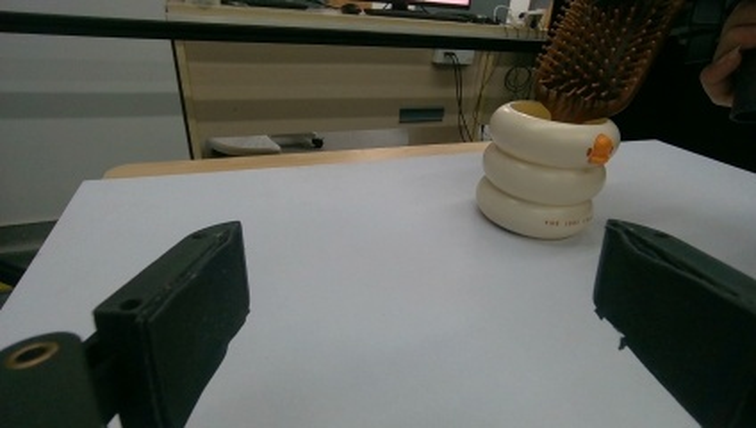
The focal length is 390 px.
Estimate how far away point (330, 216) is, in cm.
34.2
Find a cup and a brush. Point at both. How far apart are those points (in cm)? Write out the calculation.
Cup: pixel (539, 188), depth ≈ 30.6 cm
Brush: pixel (598, 54), depth ≈ 30.8 cm
Offset in the image plane ≈ 11.8 cm
Depth offset = 30.8 − 30.6 = 0.2 cm
Straight-line distance = √(offset in the image plane² + depth offset²) = √(11.8² + 0.2²) = 11.8 cm
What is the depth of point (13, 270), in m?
1.08
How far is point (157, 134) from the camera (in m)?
1.27
